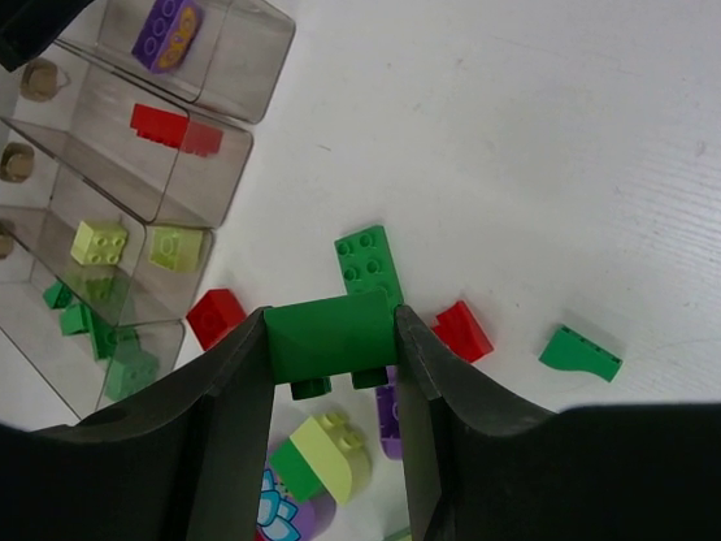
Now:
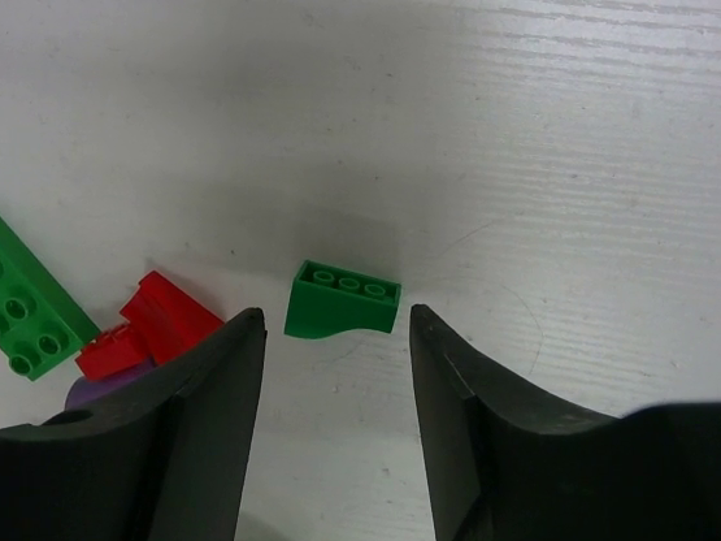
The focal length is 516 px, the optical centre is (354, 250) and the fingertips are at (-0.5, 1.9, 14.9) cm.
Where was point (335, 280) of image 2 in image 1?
[581, 340]
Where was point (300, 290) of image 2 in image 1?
[559, 336]
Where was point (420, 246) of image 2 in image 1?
[644, 339]
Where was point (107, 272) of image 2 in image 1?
[435, 293]
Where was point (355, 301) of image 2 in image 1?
[593, 354]
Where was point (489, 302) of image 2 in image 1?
[685, 393]
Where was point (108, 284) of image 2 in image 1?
[432, 300]
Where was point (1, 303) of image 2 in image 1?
[369, 288]
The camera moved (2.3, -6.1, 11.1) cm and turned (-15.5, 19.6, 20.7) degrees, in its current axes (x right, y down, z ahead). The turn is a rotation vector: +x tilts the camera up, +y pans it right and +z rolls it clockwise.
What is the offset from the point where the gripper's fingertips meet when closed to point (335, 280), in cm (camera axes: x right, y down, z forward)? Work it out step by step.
Same point in image 1: (581, 340)
Lens distortion: small
Without the rotation = (581, 340) rotated by (15.5, -19.6, -20.7) degrees = (386, 150)
Shift in y = 150 - 280 = -130 px
Pixels from centre = 150 - 250 = -100 px
Depth = (focal length * move down - pixels from centre * move ahead) / shift = (516 * (-6.1) - (-100) * 11.1) / (-130) = (-3147.6 - (-1110)) / (-130) = -2037.6 / (-130) = 15.7 cm
Right of the camera = (x - centre x) * depth / focal length = (335 - 354) * 15.7 / 516 = -0.6 cm
Down from the camera = (y - centre y) * depth / focal length = (280 - 250) * 15.7 / 516 = 0.9 cm
From the fingertips = (right, down, depth) - fingertips = (-0.6, 0.9, 15.7) - (-0.5, 1.9, 14.9) = (-0.1, -1.0, 0.8) cm
If I closed now, would that point be between the fingertips? maybe
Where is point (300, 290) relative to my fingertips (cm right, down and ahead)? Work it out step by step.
Same point in image 1: (559, 336)
Lens distortion: small
Without the rotation = (559, 336) rotated by (15.5, -19.6, -20.7) degrees = (367, 154)
Shift in y = 154 - 290 = -136 px
Pixels from centre = 154 - 250 = -96 px
Depth = (focal length * move down - pixels from centre * move ahead) / shift = (516 * (-6.1) - (-96) * 11.1) / (-136) = (-3147.6 - (-1065.6)) / (-136) = -2082 / (-136) = 15.3 cm
Right of the camera = (x - centre x) * depth / focal length = (300 - 354) * 15.3 / 516 = -1.6 cm
Down from the camera = (y - centre y) * depth / focal length = (290 - 250) * 15.3 / 516 = 1.2 cm
From the fingertips = (right, down, depth) - fingertips = (-1.6, 1.2, 15.3) - (-0.5, 1.9, 14.9) = (-1.1, -0.7, 0.4) cm
If I closed now, would that point be between the fingertips? maybe
